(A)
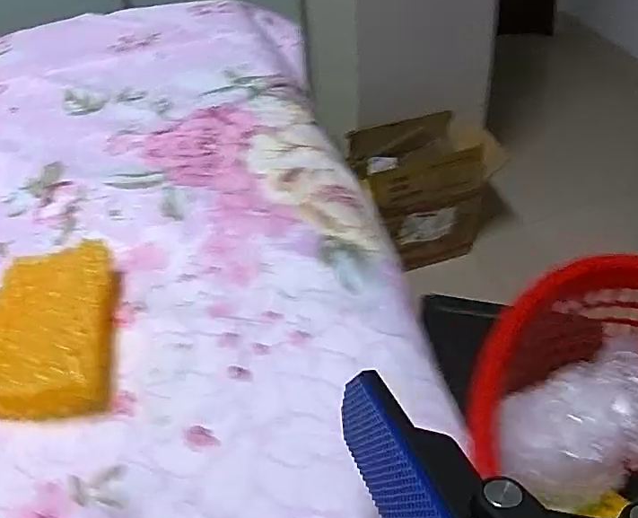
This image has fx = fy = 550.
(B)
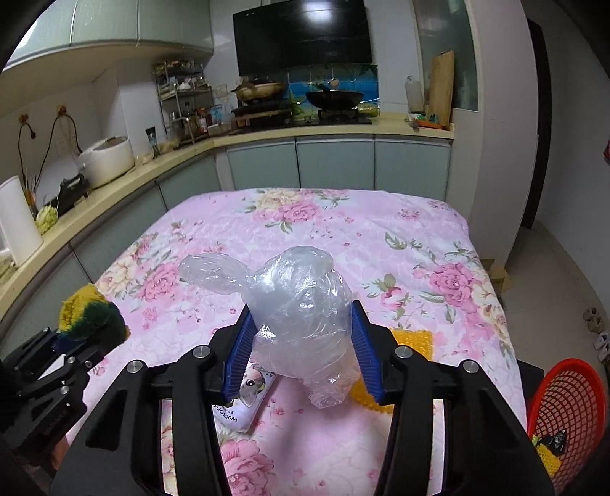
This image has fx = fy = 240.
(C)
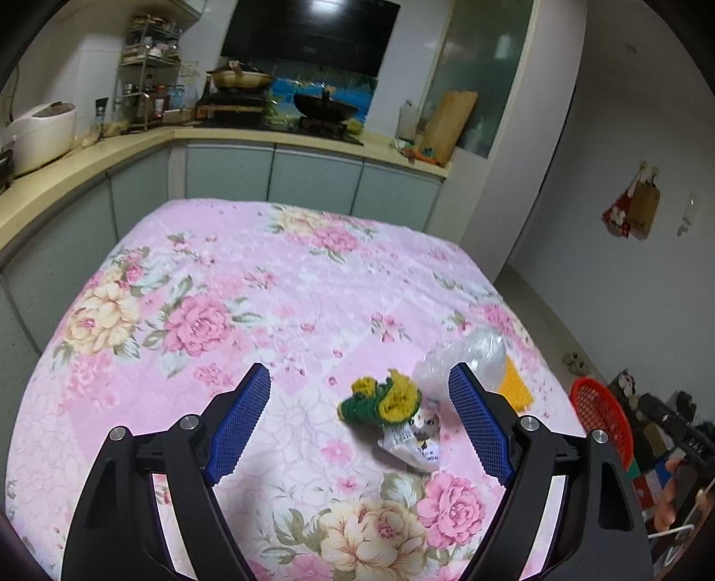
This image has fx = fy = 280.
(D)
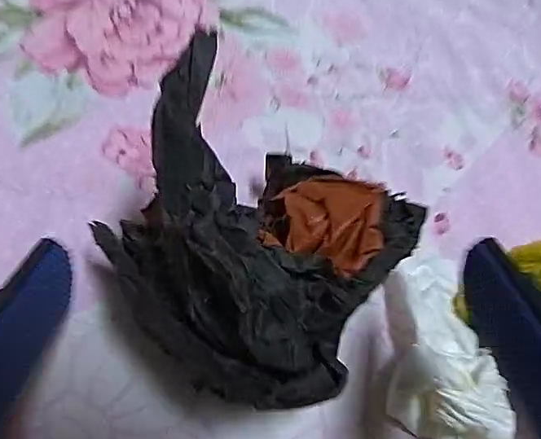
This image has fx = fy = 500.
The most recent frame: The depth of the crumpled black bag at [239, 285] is 9.0 centimetres.
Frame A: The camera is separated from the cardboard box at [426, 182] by 102.2 centimetres.
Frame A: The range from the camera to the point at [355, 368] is 19.8 centimetres.
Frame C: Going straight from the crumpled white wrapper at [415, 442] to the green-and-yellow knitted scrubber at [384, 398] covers 4.3 centimetres.
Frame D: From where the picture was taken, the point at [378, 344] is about 15.6 centimetres away.
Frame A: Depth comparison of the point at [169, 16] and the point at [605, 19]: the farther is the point at [605, 19].
